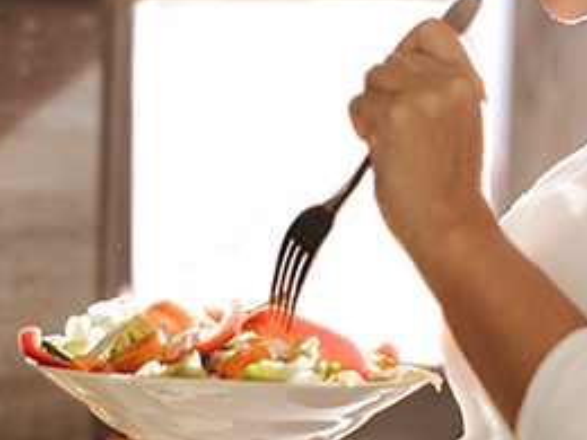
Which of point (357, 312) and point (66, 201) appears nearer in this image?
point (66, 201)

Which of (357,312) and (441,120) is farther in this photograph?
(357,312)

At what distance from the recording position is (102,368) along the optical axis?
87 cm

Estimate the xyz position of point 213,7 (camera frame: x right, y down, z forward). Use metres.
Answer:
(-0.13, -0.33, 2.36)

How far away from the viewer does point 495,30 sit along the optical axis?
2184 mm

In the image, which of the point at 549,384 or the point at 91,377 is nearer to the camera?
the point at 549,384

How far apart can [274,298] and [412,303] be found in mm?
1290

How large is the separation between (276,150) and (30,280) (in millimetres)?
897

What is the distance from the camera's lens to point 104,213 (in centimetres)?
248

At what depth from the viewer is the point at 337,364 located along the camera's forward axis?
881mm

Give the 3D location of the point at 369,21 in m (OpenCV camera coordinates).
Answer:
(0.12, -0.32, 2.41)

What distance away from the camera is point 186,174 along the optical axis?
238 cm

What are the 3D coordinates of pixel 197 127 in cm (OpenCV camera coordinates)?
(-15, -15, 238)

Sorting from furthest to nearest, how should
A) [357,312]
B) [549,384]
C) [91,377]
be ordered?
1. [357,312]
2. [91,377]
3. [549,384]

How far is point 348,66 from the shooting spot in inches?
92.1

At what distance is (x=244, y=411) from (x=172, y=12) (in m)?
1.65

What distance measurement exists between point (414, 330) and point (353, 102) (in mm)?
1472

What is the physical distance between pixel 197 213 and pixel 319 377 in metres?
1.55

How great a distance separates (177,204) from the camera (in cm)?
239

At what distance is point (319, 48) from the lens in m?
2.36

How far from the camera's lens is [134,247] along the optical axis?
7.87ft

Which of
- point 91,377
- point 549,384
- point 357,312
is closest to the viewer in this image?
point 549,384

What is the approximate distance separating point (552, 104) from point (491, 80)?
0.21 meters
